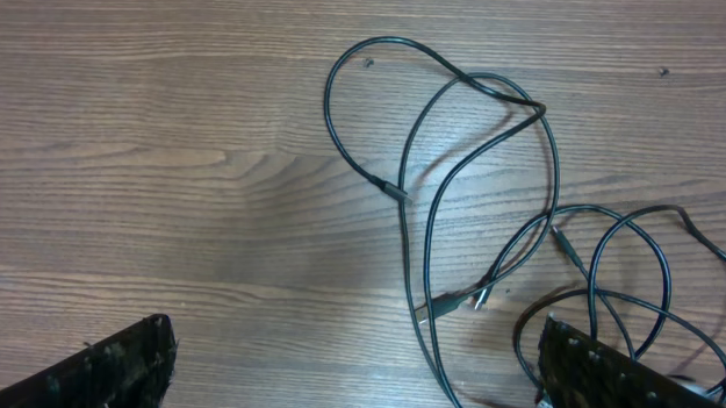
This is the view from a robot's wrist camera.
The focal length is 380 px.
**What's the depth of the spot at pixel x=625, y=164 in this frame? (in metres)**
roughly 0.35 m

**how far away is the spot at pixel x=630, y=393 from the camera in this shot
(in metres)**
roughly 0.06 m

**Where along the depth axis is the spot at pixel x=476, y=178, counting from the camera? (in metres)**
roughly 0.35 m

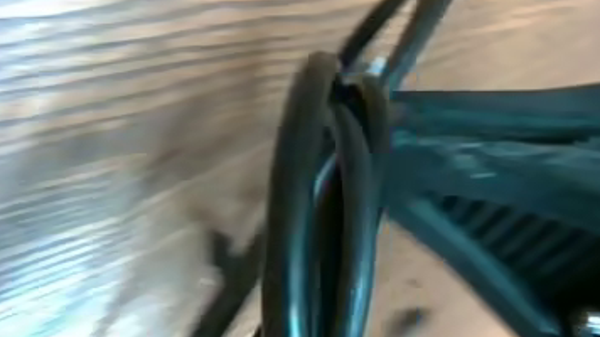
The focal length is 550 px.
**What's the depth of the spot at pixel x=356, y=155 in this frame? (in metres)**
roughly 0.08 m

**how far away is the spot at pixel x=216, y=288 from the camera in this shot
(in metres)**
roughly 0.28 m

**Where along the depth axis is the spot at pixel x=555, y=21, counting from the camera? (in metres)**
roughly 0.41 m

